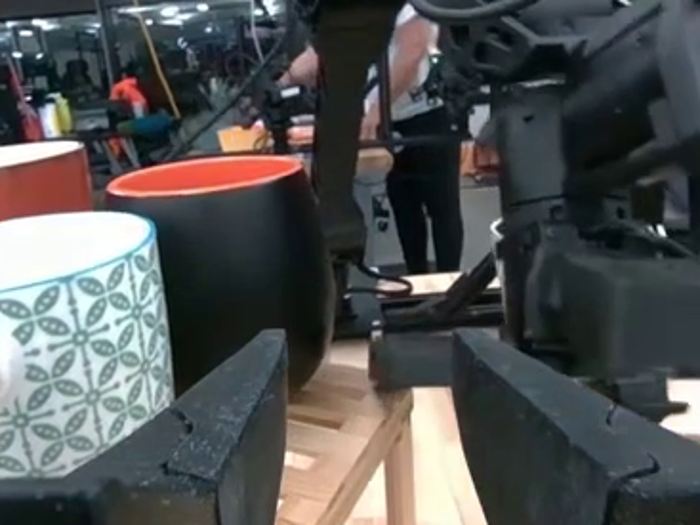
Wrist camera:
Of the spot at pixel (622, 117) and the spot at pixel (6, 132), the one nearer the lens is the spot at pixel (622, 117).
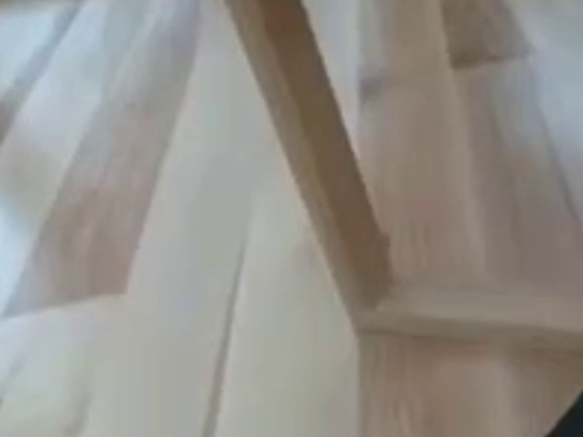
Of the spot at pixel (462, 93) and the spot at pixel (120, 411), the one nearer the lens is the spot at pixel (120, 411).
